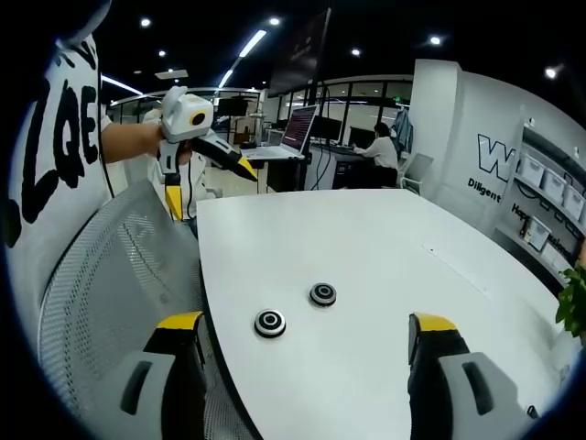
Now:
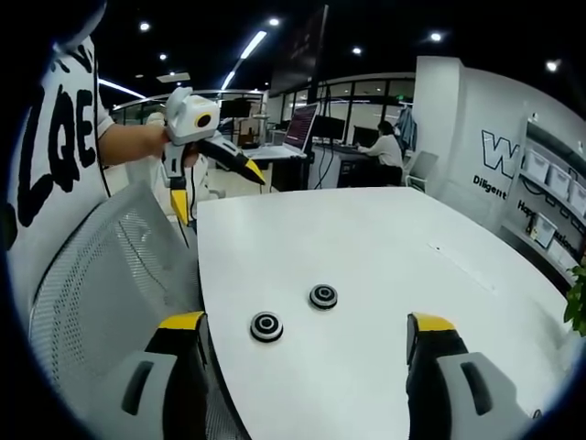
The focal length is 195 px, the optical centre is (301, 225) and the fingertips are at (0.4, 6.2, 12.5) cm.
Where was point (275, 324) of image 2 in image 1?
[278, 321]
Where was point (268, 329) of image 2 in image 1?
[272, 325]
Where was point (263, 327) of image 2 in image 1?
[267, 323]
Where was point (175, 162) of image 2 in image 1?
[170, 159]
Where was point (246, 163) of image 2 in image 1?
[239, 160]
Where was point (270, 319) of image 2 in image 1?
[273, 316]
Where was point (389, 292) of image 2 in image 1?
[386, 292]
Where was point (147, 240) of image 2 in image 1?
[145, 237]
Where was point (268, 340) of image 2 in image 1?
[272, 336]
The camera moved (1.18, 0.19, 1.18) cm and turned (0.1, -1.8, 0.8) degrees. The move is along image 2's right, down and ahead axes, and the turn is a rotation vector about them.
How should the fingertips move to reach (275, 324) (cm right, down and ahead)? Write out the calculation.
In image 1: (278, 321)
Lens distortion: small
With the camera's turn undone = (278, 321) rotated by (-0.1, 1.8, -0.8) degrees = (286, 321)
Parallax in x = 286 − 275 = 11 px
Pixels from centre = 286 − 301 = -15 px
Depth = (focal length × move right − pixels from centre × move ahead) ÷ parallax = (195 × 1.18 − (-15) × 1.18) ÷ 11 = (230.1 − (-17.7)) ÷ 11 = 247.8 ÷ 11 = 22.5 cm
Right of the camera ≈ -3.4 cm
Down from the camera ≈ 12.7 cm
Offset = (right, down, depth) − fingertips = (-3.4, 12.7, 22.5) − (0.4, 6.2, 12.5) = (-3.8, 6.5, 10.0) cm
Between the fingers? no
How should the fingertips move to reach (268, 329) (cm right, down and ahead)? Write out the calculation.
In image 1: (272, 325)
Lens distortion: significant, but it mostly cancels in the depth
With the camera's turn undone = (272, 325) rotated by (-0.1, 1.8, -0.8) degrees = (280, 325)
Parallax in x = 280 − 268 = 12 px
Pixels from centre = 280 − 301 = -21 px
Depth = (focal length × move right − pixels from centre × move ahead) ÷ parallax = (195 × 1.18 − (-21) × 1.18) ÷ 12 = (230.1 − (-24.78)) ÷ 12 = 254.88 ÷ 12 = 21.2 cm
Right of the camera ≈ -4.1 cm
Down from the camera ≈ 12.7 cm
Offset = (right, down, depth) − fingertips = (-4.1, 12.7, 21.2) − (0.4, 6.2, 12.5) = (-4.5, 6.5, 8.7) cm
Between the fingers? no
